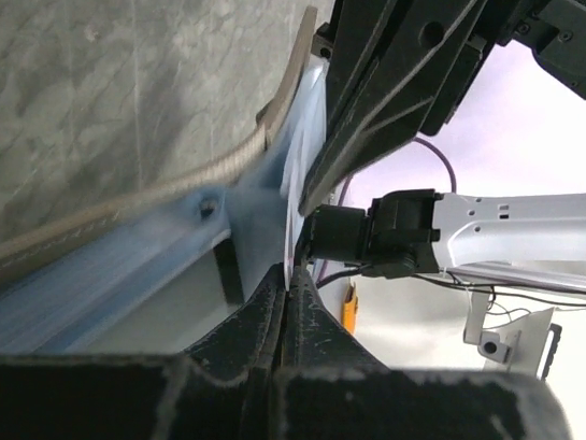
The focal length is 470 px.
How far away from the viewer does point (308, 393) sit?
0.107 ft

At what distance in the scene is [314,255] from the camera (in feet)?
1.712

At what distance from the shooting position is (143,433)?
31mm

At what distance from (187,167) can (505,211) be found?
0.311 metres

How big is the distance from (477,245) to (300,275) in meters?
0.354

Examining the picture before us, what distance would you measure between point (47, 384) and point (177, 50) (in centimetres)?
23.2

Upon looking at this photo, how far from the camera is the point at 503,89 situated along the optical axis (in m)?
0.656

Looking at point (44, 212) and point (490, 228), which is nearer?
point (44, 212)

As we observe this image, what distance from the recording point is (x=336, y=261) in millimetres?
571

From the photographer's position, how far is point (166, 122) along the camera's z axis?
23.8 cm

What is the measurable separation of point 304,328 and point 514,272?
81.7 centimetres

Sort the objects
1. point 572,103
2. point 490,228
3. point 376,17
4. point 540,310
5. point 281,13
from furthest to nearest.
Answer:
point 540,310, point 572,103, point 490,228, point 281,13, point 376,17

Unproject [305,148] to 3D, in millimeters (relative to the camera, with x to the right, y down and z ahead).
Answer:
(5, -26, 170)

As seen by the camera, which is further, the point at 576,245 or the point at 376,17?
the point at 576,245

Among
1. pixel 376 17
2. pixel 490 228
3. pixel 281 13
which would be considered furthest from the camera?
pixel 490 228

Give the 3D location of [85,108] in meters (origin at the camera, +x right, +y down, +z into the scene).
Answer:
(-0.080, -0.043, 0.183)

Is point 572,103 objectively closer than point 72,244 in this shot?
No

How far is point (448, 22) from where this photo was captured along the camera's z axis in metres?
0.161

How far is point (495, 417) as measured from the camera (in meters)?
0.031

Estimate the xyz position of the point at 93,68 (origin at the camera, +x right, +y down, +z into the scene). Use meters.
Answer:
(-0.078, -0.059, 0.183)

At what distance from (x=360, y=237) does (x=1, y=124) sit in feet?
1.274

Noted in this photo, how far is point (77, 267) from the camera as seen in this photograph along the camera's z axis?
0.185 metres

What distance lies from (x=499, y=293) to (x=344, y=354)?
2.842 feet
